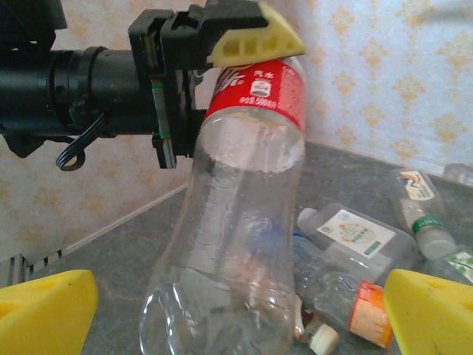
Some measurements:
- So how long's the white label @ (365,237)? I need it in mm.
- 81 mm
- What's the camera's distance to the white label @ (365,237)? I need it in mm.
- 392 mm
